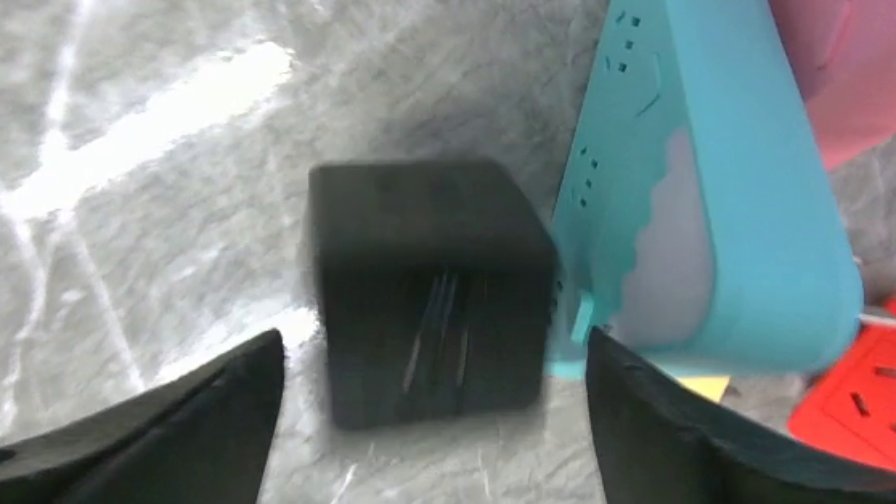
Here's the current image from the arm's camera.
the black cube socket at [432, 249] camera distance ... 146 millimeters
